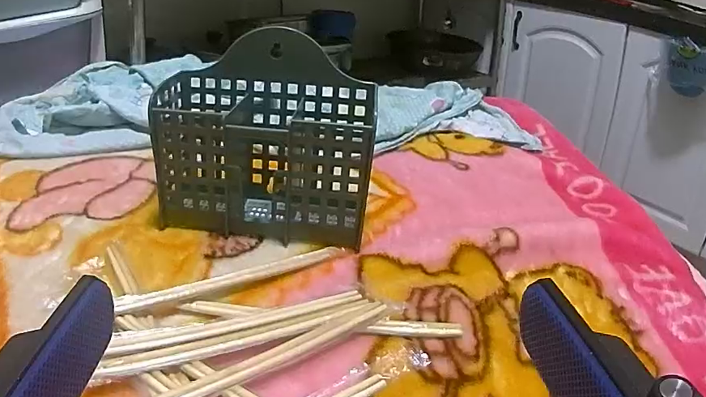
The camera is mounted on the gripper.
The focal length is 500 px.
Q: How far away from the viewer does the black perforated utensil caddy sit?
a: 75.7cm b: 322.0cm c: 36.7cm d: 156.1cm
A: c
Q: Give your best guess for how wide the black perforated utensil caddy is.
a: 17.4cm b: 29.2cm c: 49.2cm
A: a
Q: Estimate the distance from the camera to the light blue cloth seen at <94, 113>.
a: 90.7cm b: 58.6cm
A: b
